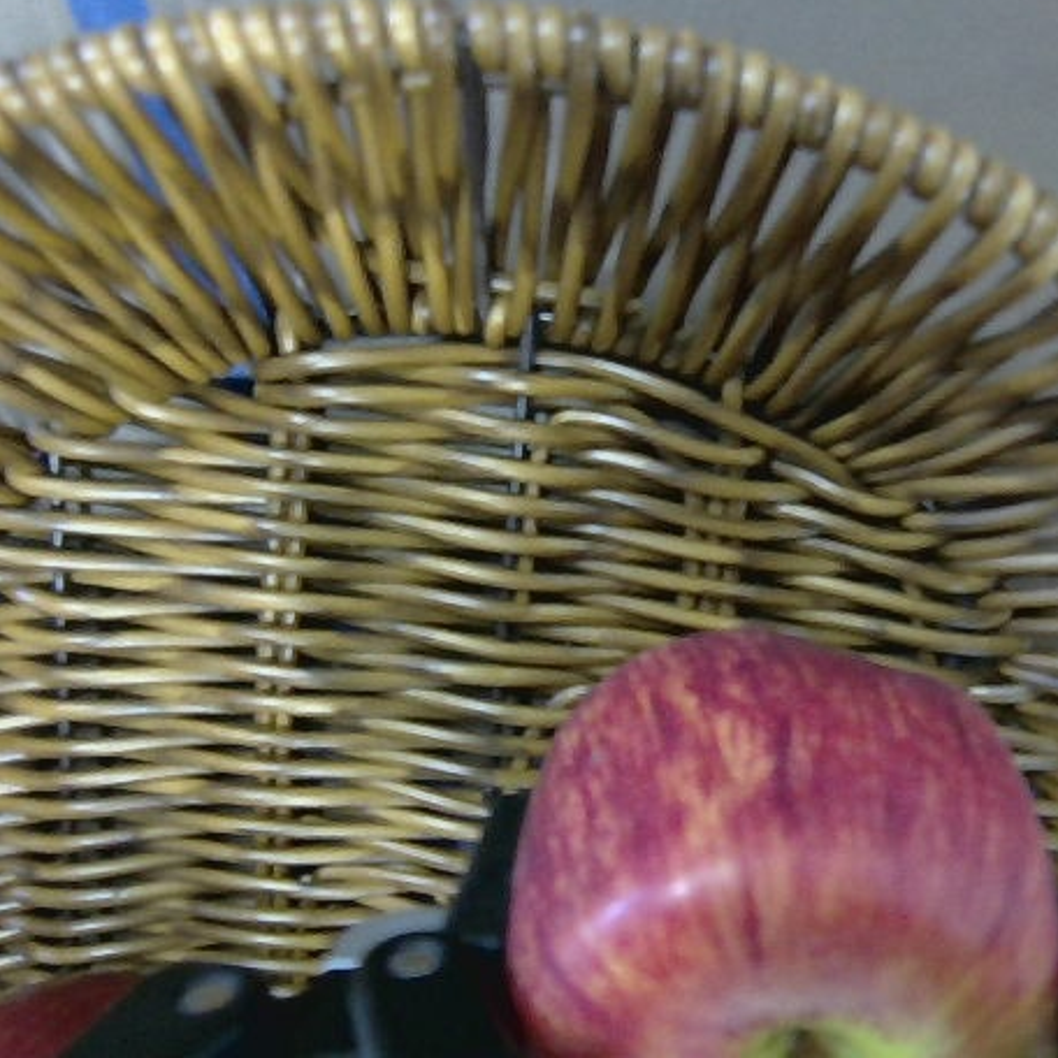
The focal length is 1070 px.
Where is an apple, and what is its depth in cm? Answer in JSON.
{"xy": [780, 859], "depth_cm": 9.8}
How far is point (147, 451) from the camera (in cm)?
15.1
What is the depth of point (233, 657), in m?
0.16
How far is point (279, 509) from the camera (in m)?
0.15
